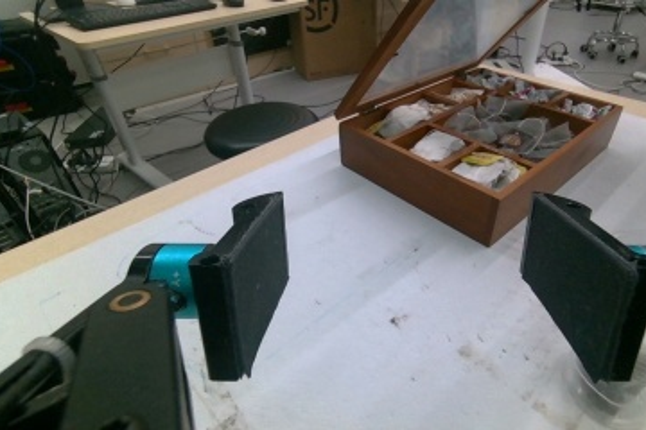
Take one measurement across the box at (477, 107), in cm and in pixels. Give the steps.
Real size ≈ 23.4 cm
Edges: (381, 43), (575, 172)
Size in the image = √((575 − 381)² + (172 − 43)²) = 233 px
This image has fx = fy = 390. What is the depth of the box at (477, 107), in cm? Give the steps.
Depth = focal length × real size ÷ size in the image = 390 × 23.4 ÷ 233 = 39.2 cm
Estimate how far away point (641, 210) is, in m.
0.369
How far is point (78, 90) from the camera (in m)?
2.287
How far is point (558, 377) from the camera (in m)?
0.237
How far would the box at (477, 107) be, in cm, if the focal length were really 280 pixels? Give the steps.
Depth = focal length × real size ÷ size in the image = 280 × 23.4 ÷ 233 = 28.1 cm
